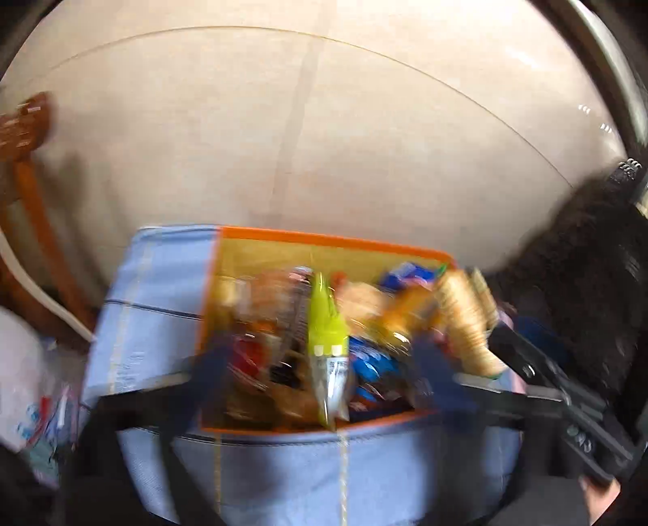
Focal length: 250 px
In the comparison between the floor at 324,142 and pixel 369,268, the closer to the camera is the floor at 324,142.
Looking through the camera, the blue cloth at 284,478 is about 22.2cm away.
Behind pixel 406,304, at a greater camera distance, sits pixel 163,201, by 5.4cm.
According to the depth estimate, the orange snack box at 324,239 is 31.4cm from the camera.
